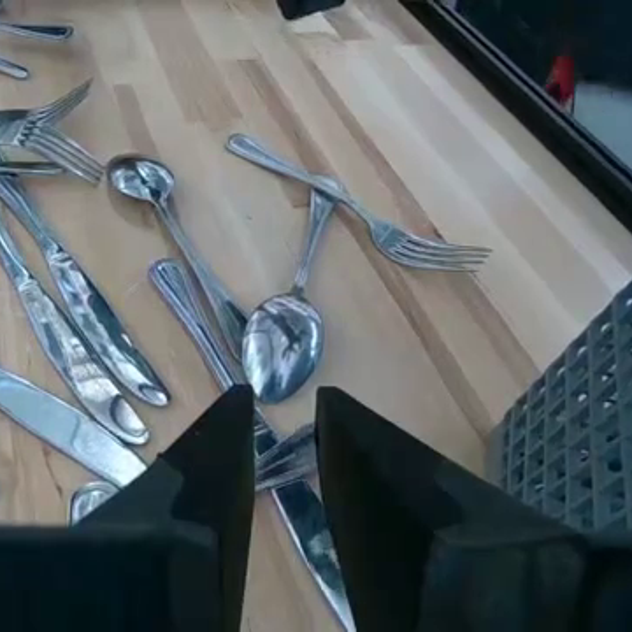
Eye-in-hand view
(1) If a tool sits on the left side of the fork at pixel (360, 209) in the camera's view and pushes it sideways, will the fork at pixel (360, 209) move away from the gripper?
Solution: yes
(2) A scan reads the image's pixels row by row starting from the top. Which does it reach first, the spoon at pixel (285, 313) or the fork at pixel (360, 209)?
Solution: the fork
